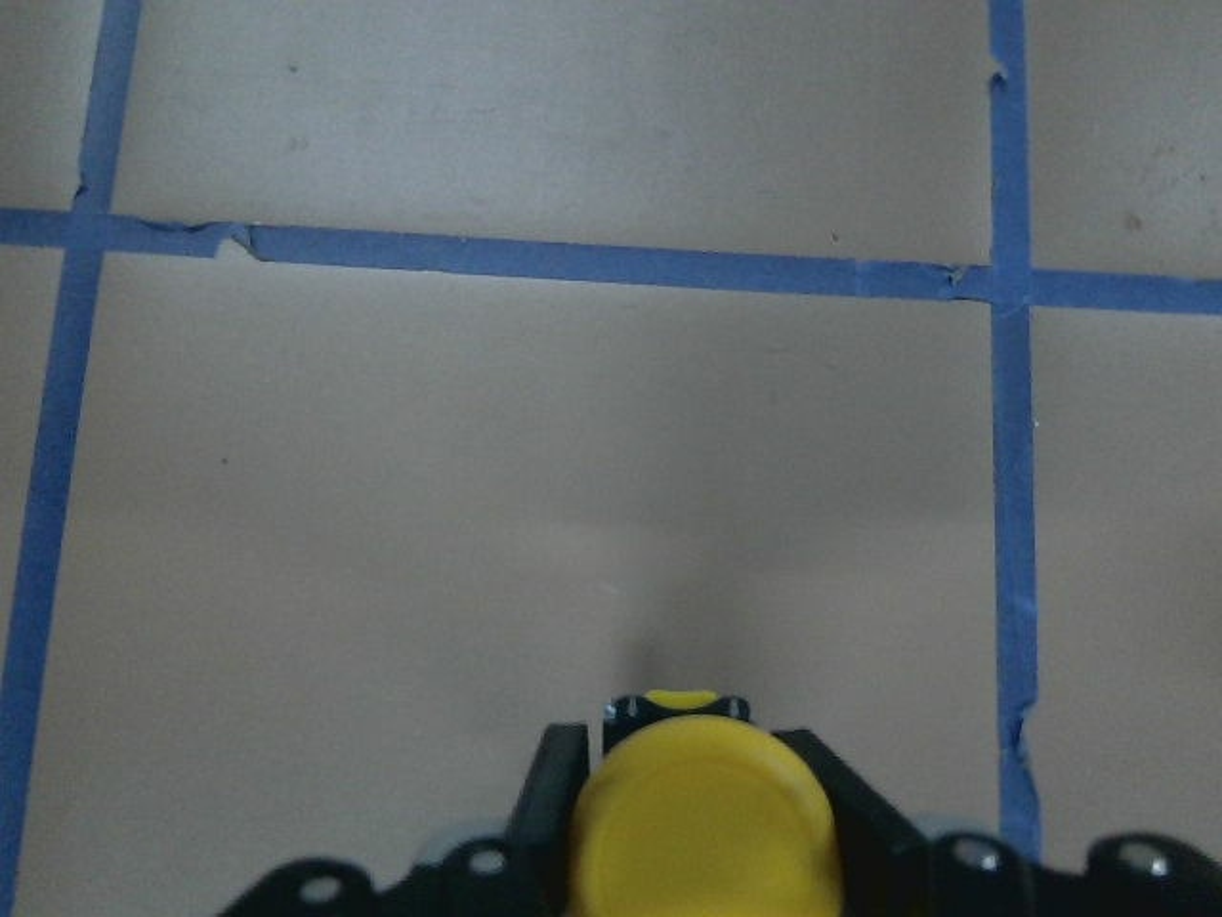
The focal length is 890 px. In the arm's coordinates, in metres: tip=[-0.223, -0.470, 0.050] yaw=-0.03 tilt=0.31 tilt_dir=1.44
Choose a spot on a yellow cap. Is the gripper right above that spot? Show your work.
Yellow cap: pixel (701, 822)
Going straight down, the gripper lands at: (680, 778)
Gap right in the image ≈ 0.001 m
Gap up in the image ≈ -0.003 m
Image right, in the arm's axes = (cos(yaw), sin(yaw)) = (cos(-0.03), sin(-0.03)) = (1.000, -0.030)
Image up, in the arm's axes = (-sin(yaw), cos(yaw)) = (0.030, 1.000)
Move = gap right · image right + gap up · image up = 0.001 · (1.000, -0.030) + (-0.003) · (0.030, 1.000) = (0.001, -0.003) m
Goal = tip + move = (-0.223, -0.470) + (0.001, -0.003) = (-0.222, -0.473) m
Length of the move = √(0.001² + (-0.003)²) = 0.003 m
Lined up (within 0.02 m)? 0.003 < 0.02, so yes
